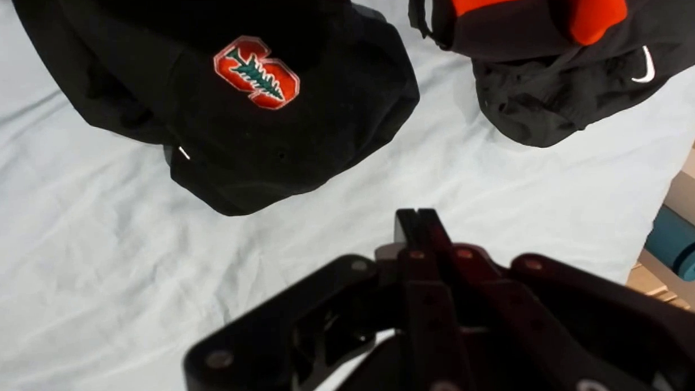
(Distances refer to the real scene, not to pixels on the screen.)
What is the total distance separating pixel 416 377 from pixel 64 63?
0.917 ft

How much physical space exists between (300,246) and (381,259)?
34.6cm

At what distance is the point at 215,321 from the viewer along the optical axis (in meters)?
0.507

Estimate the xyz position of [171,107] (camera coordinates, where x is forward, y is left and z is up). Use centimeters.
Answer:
(27.1, 11.5, 5.8)

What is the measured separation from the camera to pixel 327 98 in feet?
0.916

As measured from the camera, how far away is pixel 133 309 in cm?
45.1

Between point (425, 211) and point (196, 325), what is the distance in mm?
424

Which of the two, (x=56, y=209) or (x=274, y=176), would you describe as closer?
(x=274, y=176)

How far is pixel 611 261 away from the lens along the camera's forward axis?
0.746 metres

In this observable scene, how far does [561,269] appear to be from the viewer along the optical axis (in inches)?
4.68

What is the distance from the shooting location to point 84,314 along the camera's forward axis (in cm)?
43.4

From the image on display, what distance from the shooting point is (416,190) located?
474 mm

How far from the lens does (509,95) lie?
1.289 ft

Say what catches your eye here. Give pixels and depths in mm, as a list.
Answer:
- black cap [320,127]: 285 mm

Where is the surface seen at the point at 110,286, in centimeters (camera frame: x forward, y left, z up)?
(42.1, 24.2, -9.2)

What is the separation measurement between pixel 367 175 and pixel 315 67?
0.606ft

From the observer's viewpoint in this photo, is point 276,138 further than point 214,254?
No

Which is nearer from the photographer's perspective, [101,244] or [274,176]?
[274,176]
